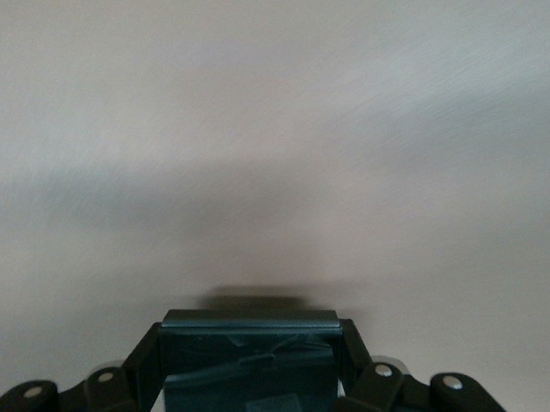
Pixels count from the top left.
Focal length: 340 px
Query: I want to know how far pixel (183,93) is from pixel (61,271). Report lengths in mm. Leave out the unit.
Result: 103
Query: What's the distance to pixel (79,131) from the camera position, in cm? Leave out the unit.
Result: 14.9
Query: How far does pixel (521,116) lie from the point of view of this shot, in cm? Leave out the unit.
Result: 14.0
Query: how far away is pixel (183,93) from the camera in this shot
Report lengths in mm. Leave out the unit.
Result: 145
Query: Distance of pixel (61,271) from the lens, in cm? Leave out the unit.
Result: 16.1
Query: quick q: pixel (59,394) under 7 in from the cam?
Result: Yes.
